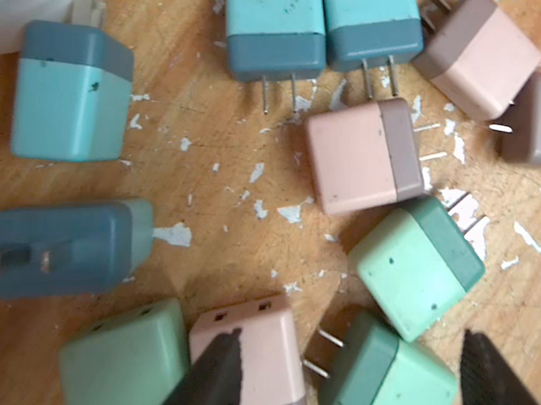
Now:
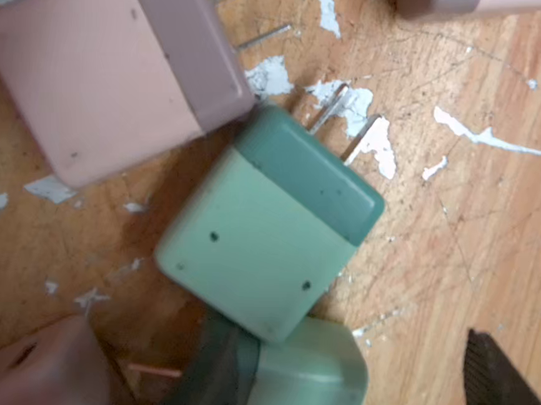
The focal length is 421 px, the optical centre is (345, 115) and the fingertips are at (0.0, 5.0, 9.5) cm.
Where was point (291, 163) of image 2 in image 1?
[439, 229]
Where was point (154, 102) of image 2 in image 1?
[378, 179]
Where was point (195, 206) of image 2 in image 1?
[383, 241]
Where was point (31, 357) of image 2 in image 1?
[271, 308]
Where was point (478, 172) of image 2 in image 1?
[538, 273]
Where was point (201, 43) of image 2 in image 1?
[407, 154]
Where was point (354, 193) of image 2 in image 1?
[470, 257]
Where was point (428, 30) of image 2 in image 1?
[517, 172]
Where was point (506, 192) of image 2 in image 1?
out of view
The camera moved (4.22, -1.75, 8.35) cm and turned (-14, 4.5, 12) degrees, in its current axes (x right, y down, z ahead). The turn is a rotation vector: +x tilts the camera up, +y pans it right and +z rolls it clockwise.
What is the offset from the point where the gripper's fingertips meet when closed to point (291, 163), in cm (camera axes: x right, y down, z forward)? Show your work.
In image 1: (439, 229)
Lens distortion: small
Corrected for the turn = (439, 229) rotated by (14, -4.5, -12) degrees = (413, 106)
Parallax in x = 413 - 291 = 122 px
Pixels from centre = 413 - 345 = 68 px
Depth = (focal length × move right - pixels from centre × move ahead) / parallax = (421 × 4.22 - 68 × 8.35) / 122 = (1776.62 - 567.8) / 122 = 1208.82 / 122 = 9.9 cm
Right of the camera = (x - centre x) × depth / focal length = (291 - 345) × 9.9 / 421 = -1.3 cm
Down from the camera = (y - centre y) × depth / focal length = (163 - 115) × 9.9 / 421 = 1.1 cm
From the fingertips = (right, down, depth) - fingertips = (-1.3, 1.1, 9.9) - (0.0, 5.0, 9.5) = (-1.3, -3.9, 0.4) cm
Between the fingers? no
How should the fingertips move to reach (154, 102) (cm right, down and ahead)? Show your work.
In image 1: (378, 179)
Lens distortion: small
Corrected for the turn = (378, 179) rotated by (14, -4.5, -12) degrees = (347, 71)
Parallax in x = 347 - 154 = 193 px
Pixels from centre = 347 - 345 = 2 px
Depth = (focal length × move right - pixels from centre × move ahead) / parallax = (421 × 4.22 - 2 × 8.35) / 193 = (1776.62 - 16.7) / 193 = 1759.92 / 193 = 9.1 cm
Right of the camera = (x - centre x) × depth / focal length = (154 - 345) × 9.1 / 421 = -4.1 cm
Down from the camera = (y - centre y) × depth / focal length = (102 - 115) × 9.1 / 421 = -0.3 cm
From the fingertips = (right, down, depth) - fingertips = (-4.1, -0.3, 9.1) - (0.0, 5.0, 9.5) = (-4.1, -5.3, -0.4) cm
Between the fingers? no
